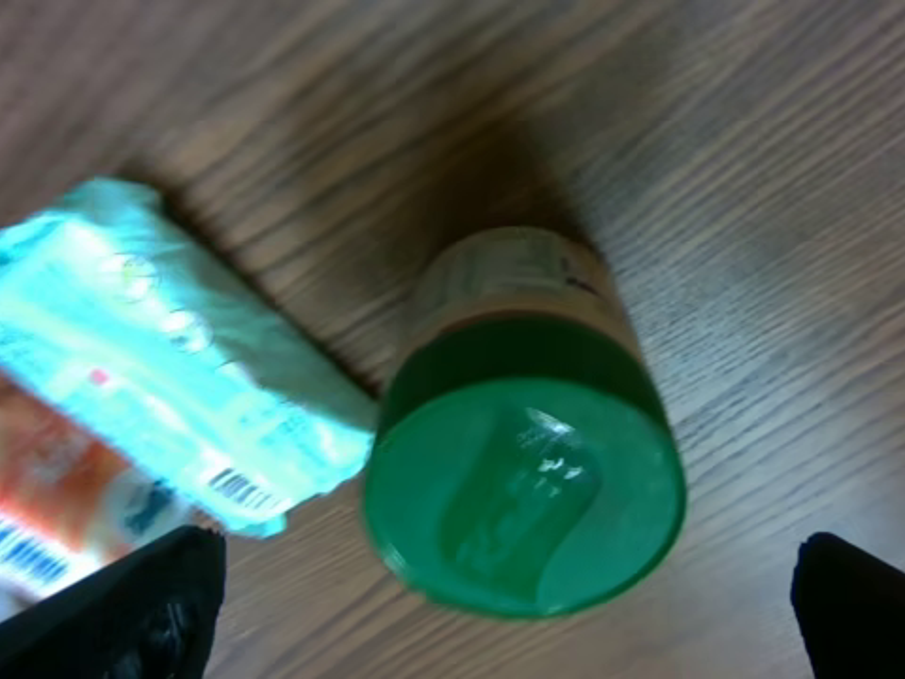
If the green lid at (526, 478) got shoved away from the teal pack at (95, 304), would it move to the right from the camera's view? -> Yes.
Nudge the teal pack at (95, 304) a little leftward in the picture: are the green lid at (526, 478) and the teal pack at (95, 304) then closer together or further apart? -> Further apart.
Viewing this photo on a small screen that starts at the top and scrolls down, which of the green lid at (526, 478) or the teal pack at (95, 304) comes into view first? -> The teal pack.
